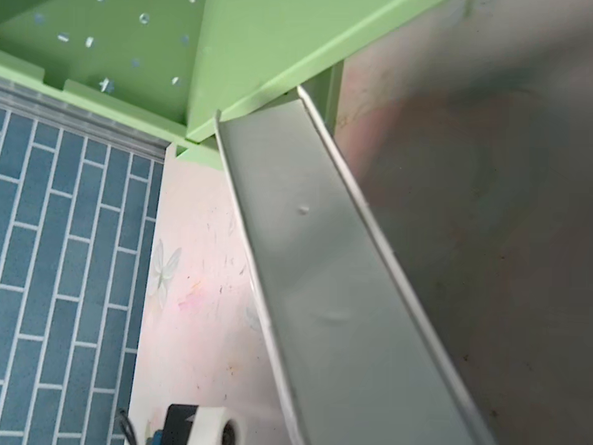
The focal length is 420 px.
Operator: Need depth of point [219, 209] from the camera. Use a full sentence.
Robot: Seen from the camera, point [219, 209] lies at a depth of 19.4 inches.
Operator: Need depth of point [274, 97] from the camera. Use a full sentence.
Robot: Seen from the camera, point [274, 97] lies at a depth of 8.3 inches.
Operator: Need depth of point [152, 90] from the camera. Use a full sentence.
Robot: Seen from the camera, point [152, 90] lies at a depth of 10.8 inches.
